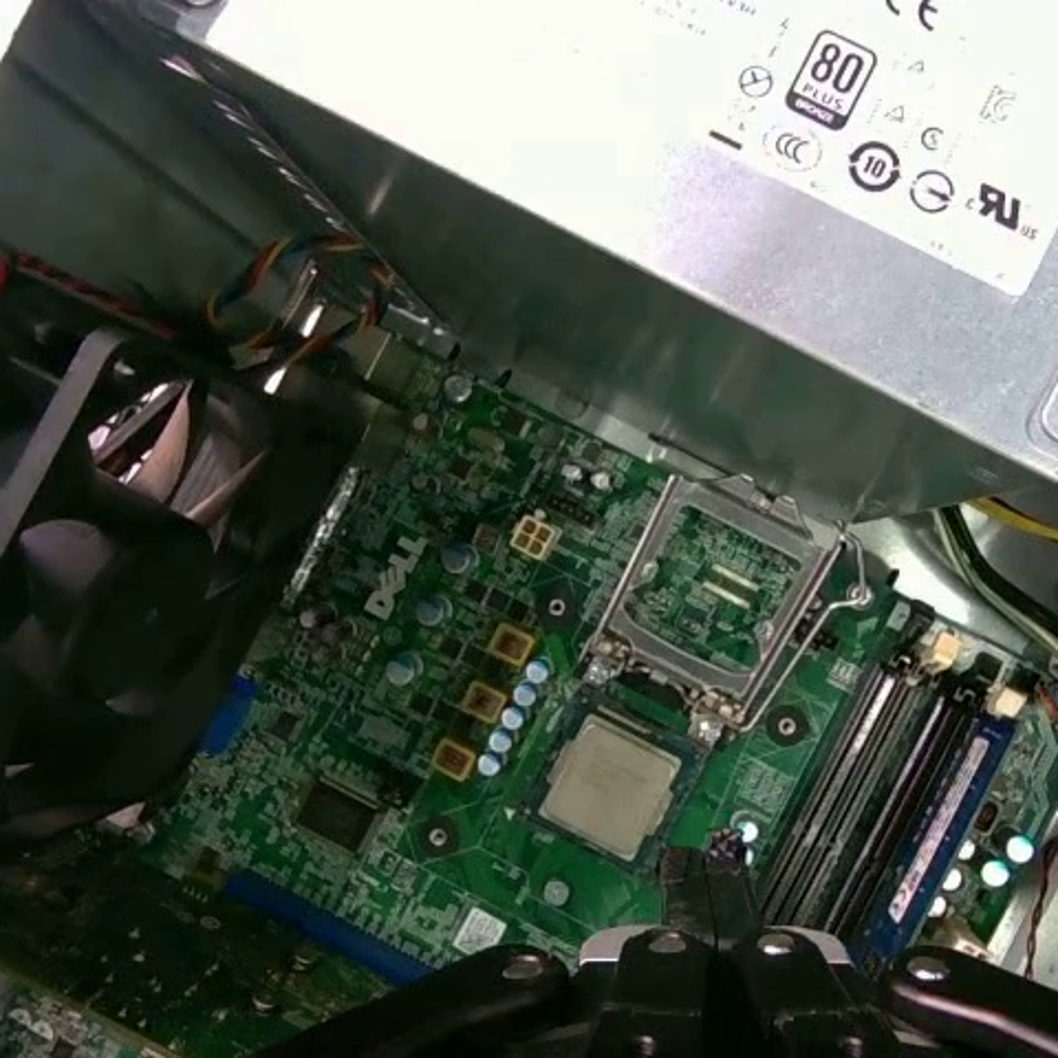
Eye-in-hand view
<question>Looking at the picture, what's the actual width of the cpu?
1: 8 mm 2: 33 mm 3: 16 mm 4: 4 mm</question>
<answer>2</answer>
<question>How far are the grey box @ (675, 197) and the green board @ (366, 726) from each other?
1: 135 mm 2: 192 mm</question>
<answer>2</answer>
